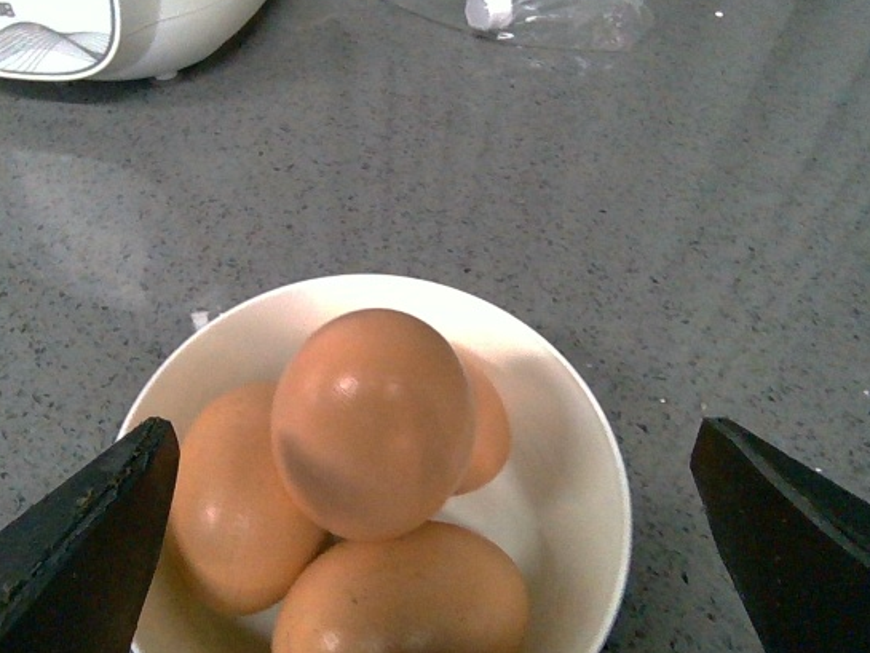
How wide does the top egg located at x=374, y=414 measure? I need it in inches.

1.6 in

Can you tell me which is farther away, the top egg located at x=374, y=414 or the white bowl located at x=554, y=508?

the white bowl

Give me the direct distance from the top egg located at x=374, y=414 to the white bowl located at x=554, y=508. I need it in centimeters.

7.0 cm

